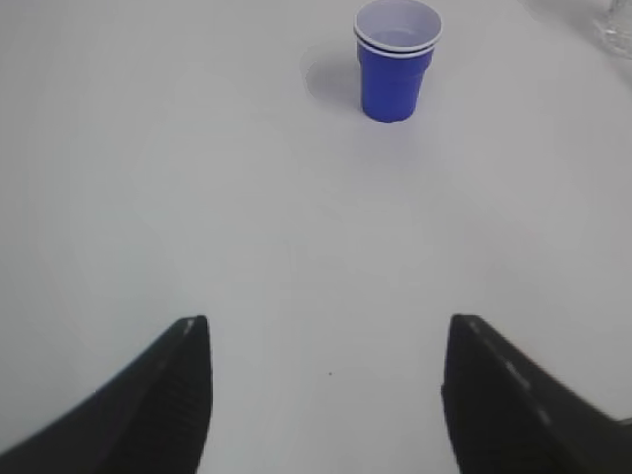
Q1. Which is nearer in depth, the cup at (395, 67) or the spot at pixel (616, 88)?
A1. the cup at (395, 67)

